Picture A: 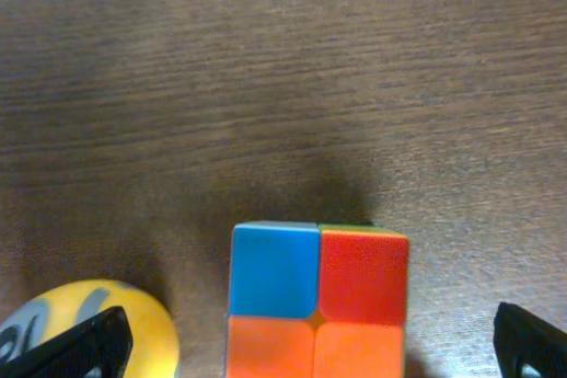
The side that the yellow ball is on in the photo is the left.
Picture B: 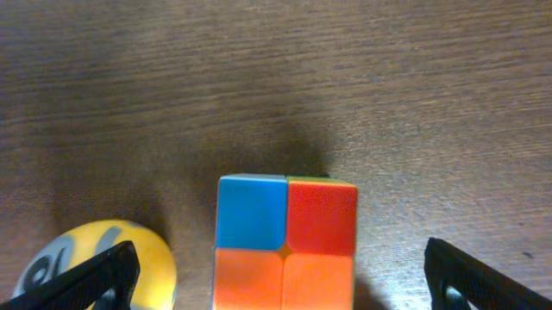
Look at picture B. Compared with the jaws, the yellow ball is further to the left in the image.
